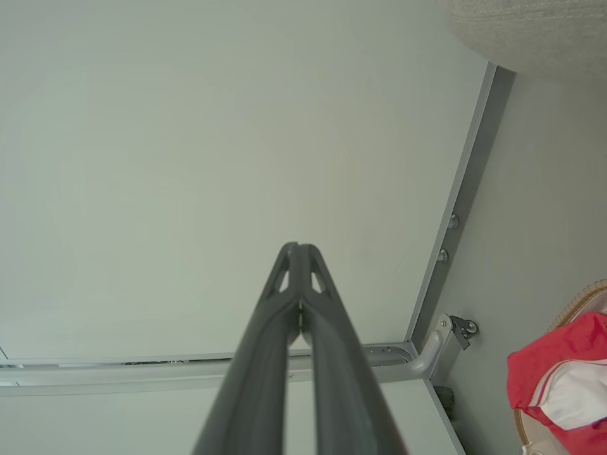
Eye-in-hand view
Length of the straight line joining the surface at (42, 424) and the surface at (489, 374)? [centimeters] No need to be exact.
99 centimeters.
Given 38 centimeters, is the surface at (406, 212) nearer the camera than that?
No.
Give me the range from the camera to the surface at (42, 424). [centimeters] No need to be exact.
62 centimeters.
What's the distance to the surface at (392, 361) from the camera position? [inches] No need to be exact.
35 inches.
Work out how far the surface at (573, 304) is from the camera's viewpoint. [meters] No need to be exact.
0.35 meters.
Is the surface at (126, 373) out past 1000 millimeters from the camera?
No.
